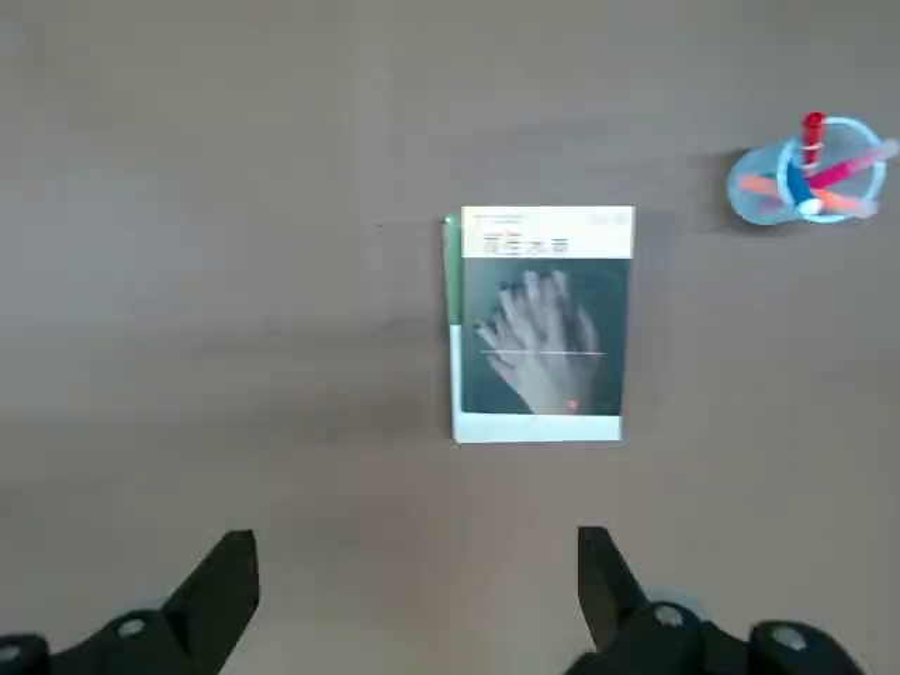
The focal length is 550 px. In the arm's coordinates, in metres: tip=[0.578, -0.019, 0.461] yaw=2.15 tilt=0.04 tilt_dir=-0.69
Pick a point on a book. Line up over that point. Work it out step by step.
Book: at (536, 274)
Where the gripper would land: (462, 341)
Error right in the picture ~ 0.075 m
Error up in the picture ~ 0.068 m
Picture right, in the arm's axes = (cos(yaw), sin(yaw)) = (cos(2.15), sin(2.15)) = (-0.547, 0.837)
Picture up, in the arm's axes = (-sin(yaw), cos(yaw)) = (-0.837, -0.547)
Move = error right * picture right + error up * picture up = 0.075 * (-0.547, 0.837) + 0.068 * (-0.837, -0.547) = (-0.098, 0.026) m
Target = tip + move = (0.578, -0.019) + (-0.098, 0.026) = (0.480, 0.007) m
Distance to move = sqrt((-0.098)**2 + 0.026**2) = 0.101 m
Lined up before moving (within 0.02 m)? 0.101 >= 0.02, so no
